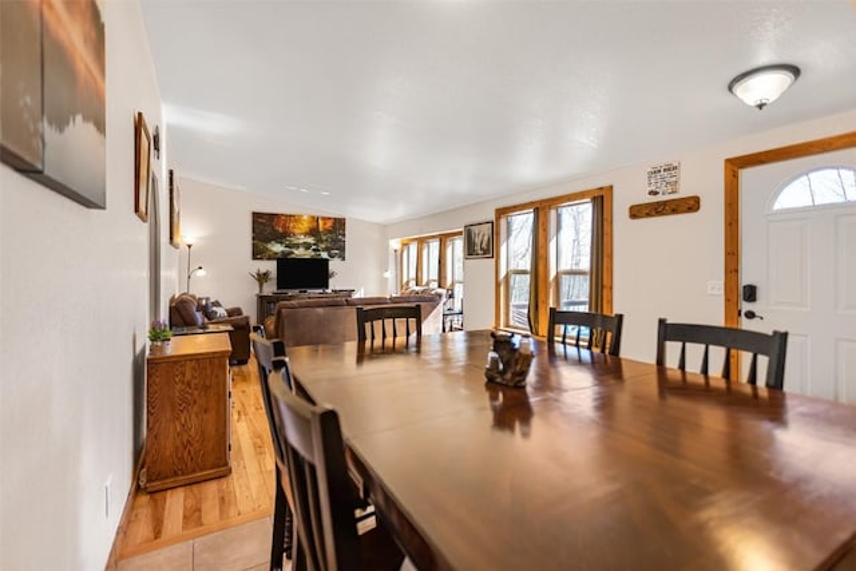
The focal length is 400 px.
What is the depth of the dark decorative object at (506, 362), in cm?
138.6
